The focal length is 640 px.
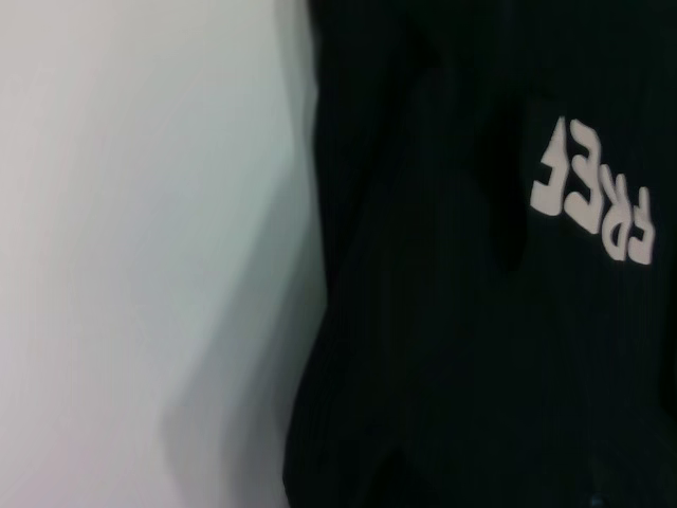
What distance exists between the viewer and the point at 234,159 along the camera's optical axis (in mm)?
171

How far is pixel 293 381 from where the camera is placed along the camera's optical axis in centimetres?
18.0

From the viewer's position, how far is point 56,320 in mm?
135

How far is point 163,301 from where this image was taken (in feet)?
0.503

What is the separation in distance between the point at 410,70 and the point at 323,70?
2.9 cm

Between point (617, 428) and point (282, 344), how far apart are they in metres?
0.217

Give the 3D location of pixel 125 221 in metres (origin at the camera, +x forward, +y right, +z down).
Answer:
(0.148, -0.047, -0.008)

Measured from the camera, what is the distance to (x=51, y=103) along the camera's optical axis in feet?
0.453

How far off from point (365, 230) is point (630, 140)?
24.2 centimetres

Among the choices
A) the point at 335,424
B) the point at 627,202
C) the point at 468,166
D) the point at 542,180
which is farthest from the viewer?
the point at 627,202

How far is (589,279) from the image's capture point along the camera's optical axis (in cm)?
31.2

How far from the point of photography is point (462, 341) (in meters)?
0.224

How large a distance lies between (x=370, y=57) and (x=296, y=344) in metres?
0.090

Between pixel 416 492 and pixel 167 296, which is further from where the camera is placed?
pixel 416 492

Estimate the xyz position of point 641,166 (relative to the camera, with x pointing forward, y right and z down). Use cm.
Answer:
(37.2, 17.8, -5.2)

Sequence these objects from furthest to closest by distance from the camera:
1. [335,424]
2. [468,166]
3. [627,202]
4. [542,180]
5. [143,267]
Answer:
[627,202], [542,180], [468,166], [335,424], [143,267]

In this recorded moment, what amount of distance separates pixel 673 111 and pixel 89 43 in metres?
0.384

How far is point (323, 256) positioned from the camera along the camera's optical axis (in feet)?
0.630

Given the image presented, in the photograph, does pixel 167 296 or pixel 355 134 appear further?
pixel 355 134

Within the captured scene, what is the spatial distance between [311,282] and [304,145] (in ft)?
0.133

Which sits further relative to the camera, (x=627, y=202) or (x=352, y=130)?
(x=627, y=202)

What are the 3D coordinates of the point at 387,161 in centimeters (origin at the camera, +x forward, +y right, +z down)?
(19.2, 1.7, -2.9)

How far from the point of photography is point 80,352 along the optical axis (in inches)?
5.45
